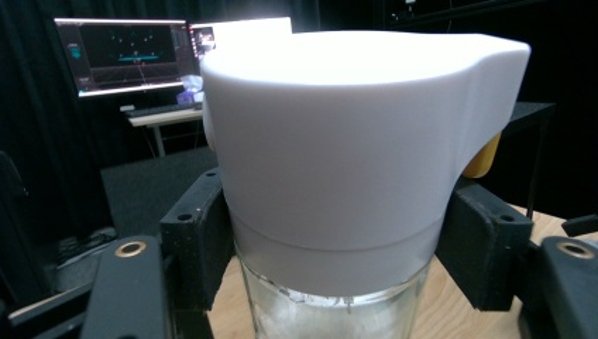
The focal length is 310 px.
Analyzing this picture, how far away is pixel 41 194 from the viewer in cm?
160.7

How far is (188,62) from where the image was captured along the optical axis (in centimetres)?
174.5

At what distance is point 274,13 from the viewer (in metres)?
2.185

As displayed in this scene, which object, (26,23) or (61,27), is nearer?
(61,27)

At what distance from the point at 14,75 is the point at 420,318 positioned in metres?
2.044

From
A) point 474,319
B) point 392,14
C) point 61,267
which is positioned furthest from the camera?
point 61,267

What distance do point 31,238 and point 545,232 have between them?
5.455ft

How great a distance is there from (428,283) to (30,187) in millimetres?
1774

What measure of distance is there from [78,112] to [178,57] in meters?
0.635

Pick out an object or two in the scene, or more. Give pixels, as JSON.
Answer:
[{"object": "white lid", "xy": [353, 141]}]

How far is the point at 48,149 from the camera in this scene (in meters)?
1.628

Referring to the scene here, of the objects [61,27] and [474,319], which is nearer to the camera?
[474,319]

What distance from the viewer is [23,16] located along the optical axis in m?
1.508

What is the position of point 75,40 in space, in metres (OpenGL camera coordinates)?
(-1.043, 0.604, -1.413)

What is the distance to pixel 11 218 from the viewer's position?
1114 mm

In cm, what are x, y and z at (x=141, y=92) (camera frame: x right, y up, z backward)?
(-84.9, 41.8, -164.2)

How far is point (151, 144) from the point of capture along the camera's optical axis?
184.1 centimetres

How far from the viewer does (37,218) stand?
139.6 centimetres
